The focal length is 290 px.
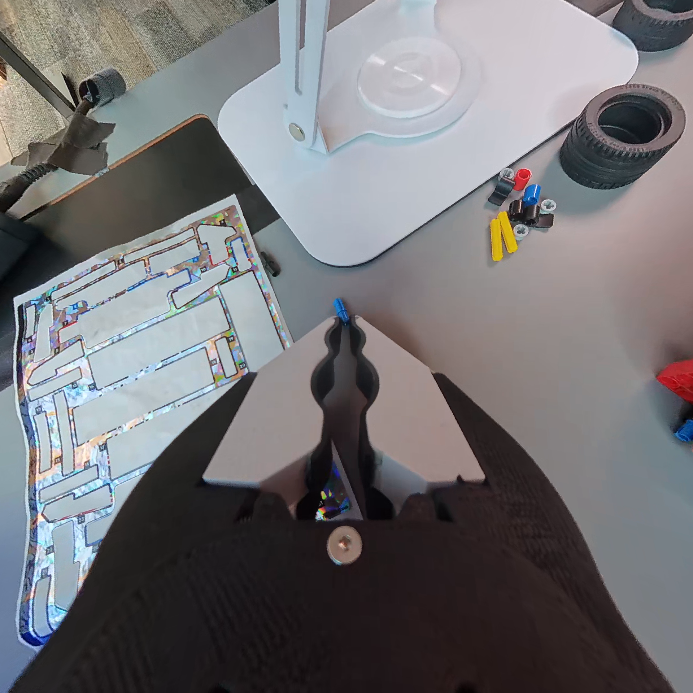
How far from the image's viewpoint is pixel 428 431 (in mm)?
76

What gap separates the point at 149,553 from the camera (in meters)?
0.052

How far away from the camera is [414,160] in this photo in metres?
0.171

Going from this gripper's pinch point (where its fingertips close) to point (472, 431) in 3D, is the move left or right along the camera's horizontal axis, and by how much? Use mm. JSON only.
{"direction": "right", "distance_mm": 33}

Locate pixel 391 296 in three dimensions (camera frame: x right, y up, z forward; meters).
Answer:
(0.024, 0.027, 0.157)

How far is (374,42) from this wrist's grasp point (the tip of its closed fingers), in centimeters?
19.6

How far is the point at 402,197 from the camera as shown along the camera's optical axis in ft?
0.546

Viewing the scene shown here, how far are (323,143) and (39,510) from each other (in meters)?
0.252

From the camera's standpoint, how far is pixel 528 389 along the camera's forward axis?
13.6cm

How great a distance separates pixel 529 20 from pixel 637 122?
0.105 m

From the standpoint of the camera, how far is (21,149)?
129.4 cm

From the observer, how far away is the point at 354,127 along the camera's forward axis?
178mm

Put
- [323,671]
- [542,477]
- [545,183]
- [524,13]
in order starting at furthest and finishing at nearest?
[524,13] > [545,183] > [542,477] > [323,671]

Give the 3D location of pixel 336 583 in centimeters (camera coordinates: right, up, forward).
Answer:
(-0.2, -3.7, 4.6)

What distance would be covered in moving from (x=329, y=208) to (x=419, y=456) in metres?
0.151

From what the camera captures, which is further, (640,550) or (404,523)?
(640,550)

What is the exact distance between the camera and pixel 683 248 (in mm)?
141

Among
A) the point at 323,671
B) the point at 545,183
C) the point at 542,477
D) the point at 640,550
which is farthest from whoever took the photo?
the point at 545,183

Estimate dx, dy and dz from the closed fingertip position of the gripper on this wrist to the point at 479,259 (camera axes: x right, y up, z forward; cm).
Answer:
(7.1, 3.2, 0.2)

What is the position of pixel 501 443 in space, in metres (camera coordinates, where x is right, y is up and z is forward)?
(0.039, -0.024, 0.073)

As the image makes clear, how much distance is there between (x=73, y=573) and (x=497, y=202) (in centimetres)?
28.6

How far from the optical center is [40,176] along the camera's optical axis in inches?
8.22

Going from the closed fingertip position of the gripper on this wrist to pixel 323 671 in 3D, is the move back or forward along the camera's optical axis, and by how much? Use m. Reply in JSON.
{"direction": "back", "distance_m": 0.115}

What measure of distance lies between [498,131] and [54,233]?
11.63 inches

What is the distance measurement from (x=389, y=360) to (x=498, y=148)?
151mm

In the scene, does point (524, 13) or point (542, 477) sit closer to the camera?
point (542, 477)
